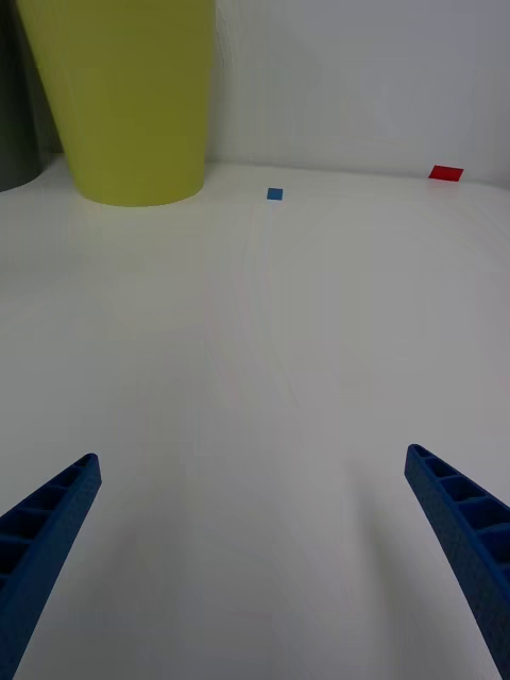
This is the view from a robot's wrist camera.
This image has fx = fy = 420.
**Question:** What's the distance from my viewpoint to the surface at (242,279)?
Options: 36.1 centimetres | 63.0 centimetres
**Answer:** 36.1 centimetres

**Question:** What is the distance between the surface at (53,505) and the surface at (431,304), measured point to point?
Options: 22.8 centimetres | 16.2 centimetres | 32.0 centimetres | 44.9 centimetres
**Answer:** 32.0 centimetres

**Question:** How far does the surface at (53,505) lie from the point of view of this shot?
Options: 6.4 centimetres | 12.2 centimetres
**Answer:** 12.2 centimetres

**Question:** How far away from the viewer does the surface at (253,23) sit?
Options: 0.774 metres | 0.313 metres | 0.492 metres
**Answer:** 0.492 metres

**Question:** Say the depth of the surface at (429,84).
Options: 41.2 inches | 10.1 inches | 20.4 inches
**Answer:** 20.4 inches

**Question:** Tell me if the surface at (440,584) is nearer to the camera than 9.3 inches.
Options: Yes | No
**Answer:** Yes

